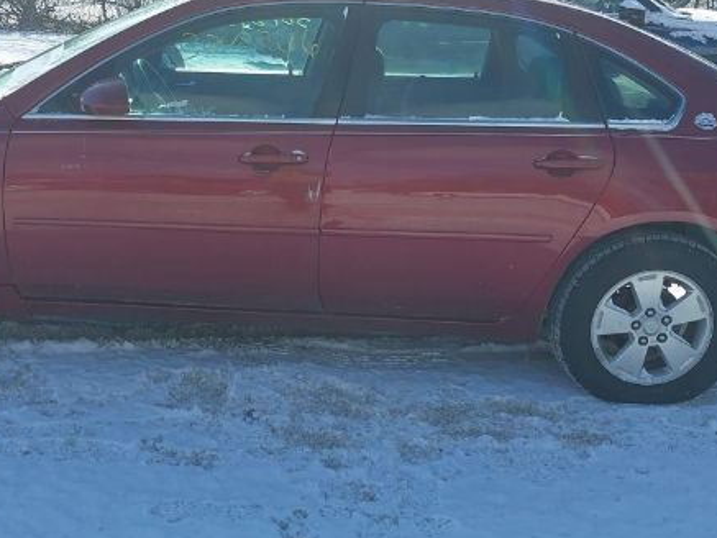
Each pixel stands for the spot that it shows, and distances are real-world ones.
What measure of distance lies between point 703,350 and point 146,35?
246 centimetres

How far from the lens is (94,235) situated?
14.4 feet

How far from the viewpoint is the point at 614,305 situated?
449 centimetres

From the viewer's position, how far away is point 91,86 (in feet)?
14.3

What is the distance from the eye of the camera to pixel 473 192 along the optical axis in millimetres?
4358

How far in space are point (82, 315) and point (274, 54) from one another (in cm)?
130

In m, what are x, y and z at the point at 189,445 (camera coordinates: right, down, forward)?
(-0.58, 0.61, 3.97)

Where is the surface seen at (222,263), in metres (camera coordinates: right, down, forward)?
(-0.52, -0.02, 4.41)

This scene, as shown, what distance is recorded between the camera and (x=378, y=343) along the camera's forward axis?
16.7 ft

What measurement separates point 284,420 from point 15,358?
47.2 inches

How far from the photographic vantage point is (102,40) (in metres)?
4.56

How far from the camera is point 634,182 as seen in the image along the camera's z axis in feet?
14.4

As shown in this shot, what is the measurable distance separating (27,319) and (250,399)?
97 cm

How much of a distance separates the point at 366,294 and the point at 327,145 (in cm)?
59

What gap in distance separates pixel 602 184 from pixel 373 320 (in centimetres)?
100

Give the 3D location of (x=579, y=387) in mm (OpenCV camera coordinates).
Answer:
(878, 474, 4666)

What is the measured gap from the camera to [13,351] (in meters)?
4.68

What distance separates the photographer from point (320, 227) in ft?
14.3
